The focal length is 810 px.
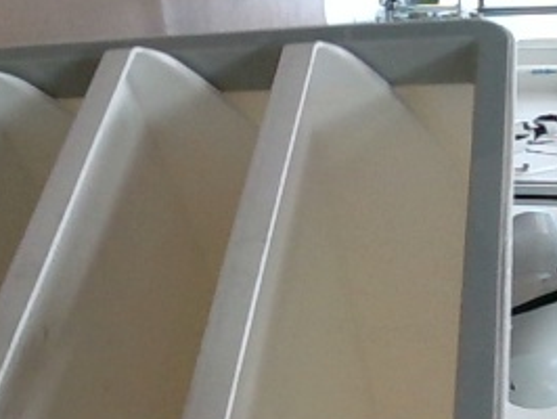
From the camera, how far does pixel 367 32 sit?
0.29 meters

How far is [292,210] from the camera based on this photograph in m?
0.25

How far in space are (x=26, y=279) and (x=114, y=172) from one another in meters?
0.06

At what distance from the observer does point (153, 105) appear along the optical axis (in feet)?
0.98

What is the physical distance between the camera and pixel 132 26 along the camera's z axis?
26.72 inches

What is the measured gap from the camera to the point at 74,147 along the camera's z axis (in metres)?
0.27

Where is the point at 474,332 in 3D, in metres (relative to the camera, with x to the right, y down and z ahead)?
(0.050, 0.032, 0.208)

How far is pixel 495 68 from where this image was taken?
10.76 inches

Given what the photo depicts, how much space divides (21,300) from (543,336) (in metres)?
0.70

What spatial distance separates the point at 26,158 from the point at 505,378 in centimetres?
20.7

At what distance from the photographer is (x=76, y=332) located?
0.24 m

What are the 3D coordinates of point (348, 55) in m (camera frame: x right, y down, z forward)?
(0.024, -0.052, 0.290)

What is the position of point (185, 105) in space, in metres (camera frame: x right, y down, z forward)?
(-0.034, -0.037, 0.302)

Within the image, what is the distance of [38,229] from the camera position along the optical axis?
248 millimetres

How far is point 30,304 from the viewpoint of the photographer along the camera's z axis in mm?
231
